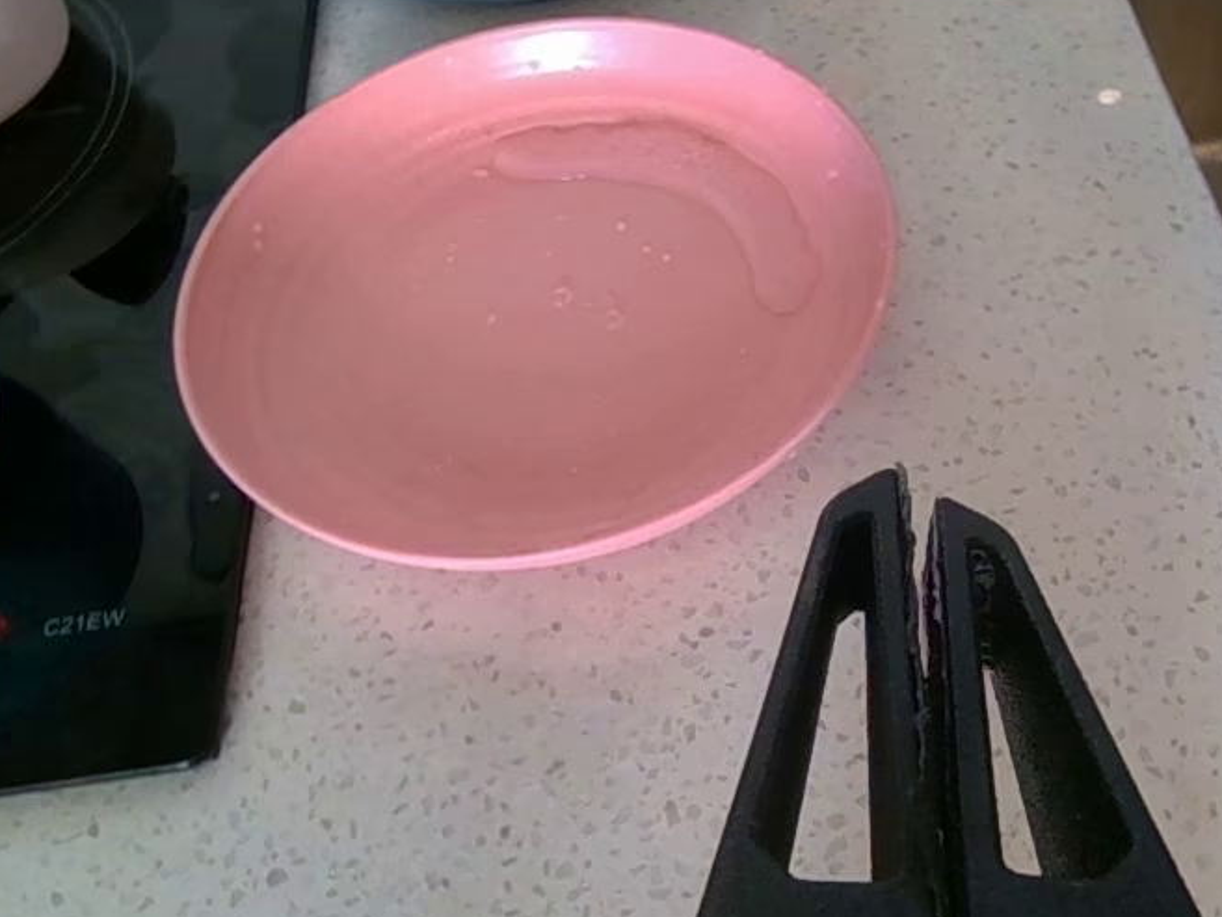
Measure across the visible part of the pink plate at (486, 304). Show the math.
Real span ~ 19.8 cm
Edges: (176, 367), (896, 223)
Apparent span = sqrt((896 - 176)**2 + (367 - 223)**2) = 734 px
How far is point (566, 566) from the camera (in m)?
0.314
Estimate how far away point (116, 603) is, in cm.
32.0
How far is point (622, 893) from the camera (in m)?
0.273
